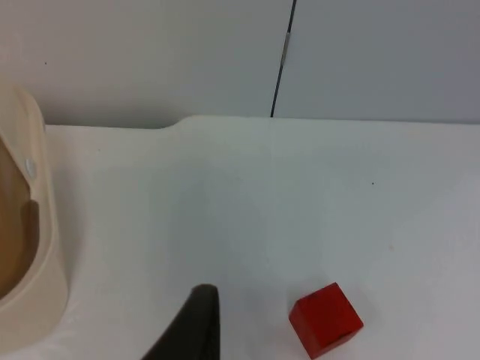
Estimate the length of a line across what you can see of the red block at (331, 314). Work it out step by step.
Real size ≈ 6.5 cm
Edge pixels: (297, 334), (350, 304)
Size in pixels = √((350 − 297)² + (334 − 304)²) = 61 px
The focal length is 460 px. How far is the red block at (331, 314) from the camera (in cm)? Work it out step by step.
Depth = focal length × real size / size in pixels = 460 × 6.5 / 61 = 49.0 cm
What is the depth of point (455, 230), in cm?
58.4
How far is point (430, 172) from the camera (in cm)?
63.6
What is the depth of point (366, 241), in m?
0.564
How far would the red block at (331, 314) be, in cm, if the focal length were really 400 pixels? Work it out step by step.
Depth = focal length × real size / size in pixels = 400 × 6.5 / 61 = 42.6 cm
